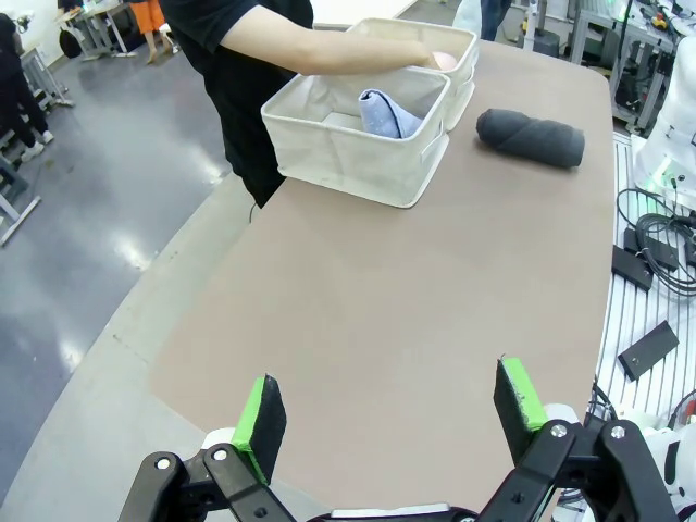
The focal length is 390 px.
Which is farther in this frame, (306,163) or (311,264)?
(306,163)

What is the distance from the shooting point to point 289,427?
473 mm

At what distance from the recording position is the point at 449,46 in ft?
2.569

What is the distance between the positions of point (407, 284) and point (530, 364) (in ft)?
0.694

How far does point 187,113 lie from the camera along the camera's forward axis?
2.577 m

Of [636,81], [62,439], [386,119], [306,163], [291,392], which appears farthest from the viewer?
[636,81]

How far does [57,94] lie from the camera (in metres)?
3.133

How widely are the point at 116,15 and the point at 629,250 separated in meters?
4.957

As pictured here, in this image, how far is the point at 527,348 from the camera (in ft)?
1.616

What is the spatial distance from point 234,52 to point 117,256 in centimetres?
160.3

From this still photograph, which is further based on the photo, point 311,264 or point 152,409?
point 152,409

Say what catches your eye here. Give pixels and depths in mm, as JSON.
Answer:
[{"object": "dark grey rolled towel", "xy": [532, 137], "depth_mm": 633}, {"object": "periwinkle blue folded towel", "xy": [388, 112], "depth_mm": 550}]

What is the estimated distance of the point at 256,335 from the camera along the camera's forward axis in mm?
551

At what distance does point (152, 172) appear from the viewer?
2.244m

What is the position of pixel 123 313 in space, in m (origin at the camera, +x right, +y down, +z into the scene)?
(-1.059, 0.233, 1.662)

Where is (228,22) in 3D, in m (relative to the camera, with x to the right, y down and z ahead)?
(-0.201, -0.418, 0.569)

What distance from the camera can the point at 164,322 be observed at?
1.608 m

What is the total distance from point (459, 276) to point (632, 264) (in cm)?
45.0
